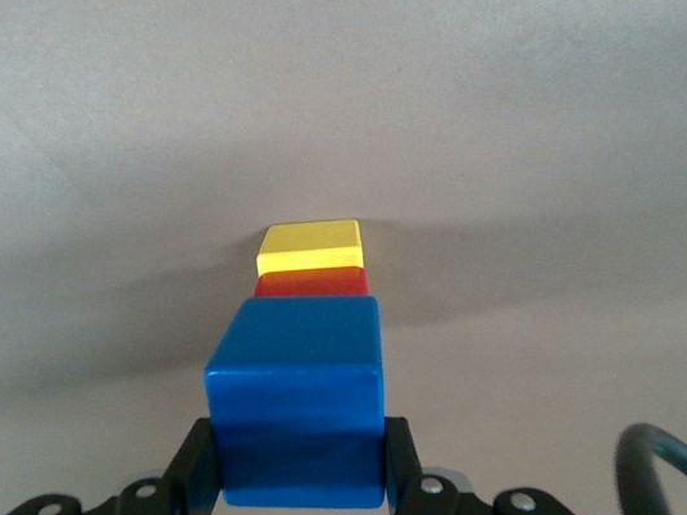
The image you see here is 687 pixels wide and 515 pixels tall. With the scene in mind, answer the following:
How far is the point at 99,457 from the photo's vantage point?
0.33 metres

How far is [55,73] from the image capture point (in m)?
0.25

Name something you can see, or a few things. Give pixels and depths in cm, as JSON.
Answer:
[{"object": "yellow block", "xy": [309, 249], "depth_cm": 23.3}, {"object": "blue block", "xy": [295, 392], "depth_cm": 13.5}, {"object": "red block", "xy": [312, 285], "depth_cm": 21.6}]

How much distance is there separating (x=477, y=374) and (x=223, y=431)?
20.9 cm

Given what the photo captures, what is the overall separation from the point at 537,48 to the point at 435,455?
0.832ft

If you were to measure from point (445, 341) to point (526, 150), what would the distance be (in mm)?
119

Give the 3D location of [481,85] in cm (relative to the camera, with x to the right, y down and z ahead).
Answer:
(6.9, -8.7, 25.1)

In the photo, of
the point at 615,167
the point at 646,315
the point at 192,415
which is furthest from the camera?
the point at 192,415

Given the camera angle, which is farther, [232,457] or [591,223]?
[591,223]

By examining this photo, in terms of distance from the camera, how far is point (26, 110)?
25.2 cm

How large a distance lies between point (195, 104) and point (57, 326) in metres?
0.16

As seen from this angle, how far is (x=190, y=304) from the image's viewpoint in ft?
0.96

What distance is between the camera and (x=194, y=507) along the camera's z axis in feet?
0.40

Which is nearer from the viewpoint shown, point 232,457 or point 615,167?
point 232,457

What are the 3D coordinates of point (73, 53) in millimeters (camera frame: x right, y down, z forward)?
(-134, -102, 242)

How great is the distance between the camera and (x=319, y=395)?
0.441ft

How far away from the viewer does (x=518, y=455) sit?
1.088ft

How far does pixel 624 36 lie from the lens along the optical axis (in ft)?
0.80
